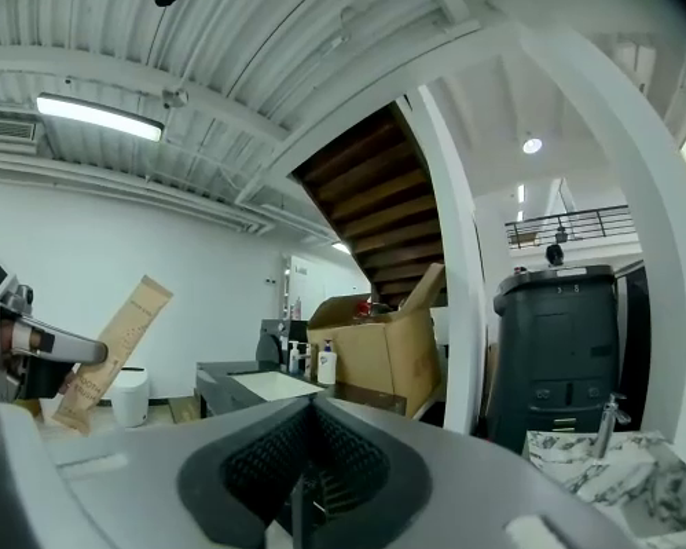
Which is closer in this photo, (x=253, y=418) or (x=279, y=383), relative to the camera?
(x=253, y=418)

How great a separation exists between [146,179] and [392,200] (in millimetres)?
2727

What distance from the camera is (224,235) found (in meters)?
2.765

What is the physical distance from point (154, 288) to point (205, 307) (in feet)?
8.826

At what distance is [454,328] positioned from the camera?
0.838 meters

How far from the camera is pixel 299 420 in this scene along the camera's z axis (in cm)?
8.5

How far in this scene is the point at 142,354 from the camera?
5.325ft

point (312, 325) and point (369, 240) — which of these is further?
point (369, 240)

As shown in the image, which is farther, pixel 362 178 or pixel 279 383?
pixel 362 178

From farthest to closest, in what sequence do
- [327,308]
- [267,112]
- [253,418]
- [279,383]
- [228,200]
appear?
[228,200] → [267,112] → [327,308] → [279,383] → [253,418]

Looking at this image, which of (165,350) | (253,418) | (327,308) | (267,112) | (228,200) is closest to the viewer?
(253,418)

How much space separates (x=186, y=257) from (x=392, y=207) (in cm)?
261.6

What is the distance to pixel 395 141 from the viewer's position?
171.3 cm

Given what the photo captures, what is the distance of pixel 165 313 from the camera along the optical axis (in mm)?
1953

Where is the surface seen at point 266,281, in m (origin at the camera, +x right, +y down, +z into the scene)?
(-1.223, 0.095, 3.164)

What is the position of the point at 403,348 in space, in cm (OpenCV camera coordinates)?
(25.1, 29.6, 80.5)

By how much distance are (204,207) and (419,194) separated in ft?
8.224

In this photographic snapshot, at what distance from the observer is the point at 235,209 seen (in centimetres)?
252.6

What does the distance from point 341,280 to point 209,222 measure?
275.6cm

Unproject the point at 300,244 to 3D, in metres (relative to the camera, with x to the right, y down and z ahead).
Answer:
(-0.778, -0.569, 3.786)

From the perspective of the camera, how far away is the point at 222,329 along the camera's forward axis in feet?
8.118

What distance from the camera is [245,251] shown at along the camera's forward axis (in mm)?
2979

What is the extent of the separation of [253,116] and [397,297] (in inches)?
107.54
